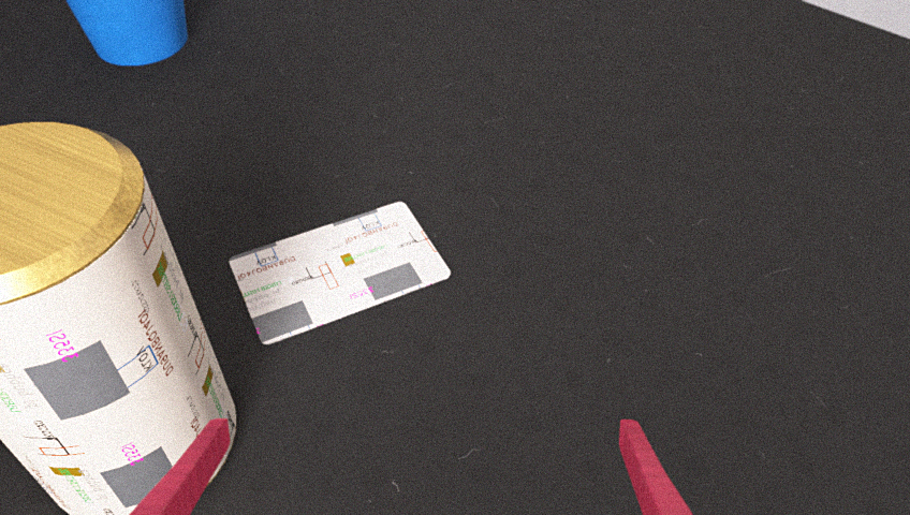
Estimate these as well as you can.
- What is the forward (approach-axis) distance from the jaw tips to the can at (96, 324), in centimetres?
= 3.7
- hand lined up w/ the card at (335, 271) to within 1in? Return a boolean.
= false
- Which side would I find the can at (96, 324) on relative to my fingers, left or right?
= left
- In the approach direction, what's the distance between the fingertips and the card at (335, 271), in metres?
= 0.180
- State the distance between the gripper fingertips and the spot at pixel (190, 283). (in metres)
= 0.208
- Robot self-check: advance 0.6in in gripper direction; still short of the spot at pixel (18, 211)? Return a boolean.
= true
